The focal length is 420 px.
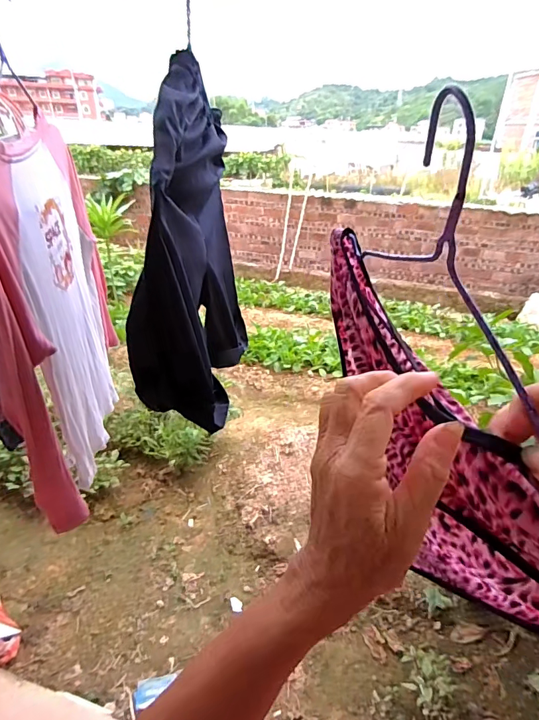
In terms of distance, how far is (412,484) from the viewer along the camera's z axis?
0.21 meters

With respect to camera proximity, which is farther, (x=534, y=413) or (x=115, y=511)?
(x=115, y=511)

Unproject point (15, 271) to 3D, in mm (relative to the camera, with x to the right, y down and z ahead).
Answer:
(-267, -92, 454)

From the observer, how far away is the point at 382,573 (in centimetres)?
20.9

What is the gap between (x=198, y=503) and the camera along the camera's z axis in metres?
1.91

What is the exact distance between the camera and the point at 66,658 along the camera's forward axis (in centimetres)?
136.8

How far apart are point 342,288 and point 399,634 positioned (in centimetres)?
152.6

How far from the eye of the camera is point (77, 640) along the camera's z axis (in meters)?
1.42

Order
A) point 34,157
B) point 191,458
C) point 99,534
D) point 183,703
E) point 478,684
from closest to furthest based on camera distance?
point 183,703 → point 34,157 → point 478,684 → point 99,534 → point 191,458

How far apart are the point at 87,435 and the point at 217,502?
4.583ft

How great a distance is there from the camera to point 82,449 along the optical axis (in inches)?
24.30

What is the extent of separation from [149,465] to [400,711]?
4.564 ft

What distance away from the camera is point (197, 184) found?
451 mm

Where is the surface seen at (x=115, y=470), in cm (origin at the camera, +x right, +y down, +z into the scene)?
(-70.1, 51.6, 192.4)

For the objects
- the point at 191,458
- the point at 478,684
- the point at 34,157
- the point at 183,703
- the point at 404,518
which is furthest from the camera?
the point at 191,458

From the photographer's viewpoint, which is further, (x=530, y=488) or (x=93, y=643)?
(x=93, y=643)

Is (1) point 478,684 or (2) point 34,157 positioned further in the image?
(1) point 478,684

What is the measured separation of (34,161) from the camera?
0.54 m

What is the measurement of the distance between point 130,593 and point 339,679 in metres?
0.81

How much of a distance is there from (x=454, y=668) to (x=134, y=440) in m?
1.59

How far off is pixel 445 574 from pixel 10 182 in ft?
1.86

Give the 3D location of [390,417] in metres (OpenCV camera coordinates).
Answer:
(0.063, 0.030, 0.214)

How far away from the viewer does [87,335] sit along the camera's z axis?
699 mm
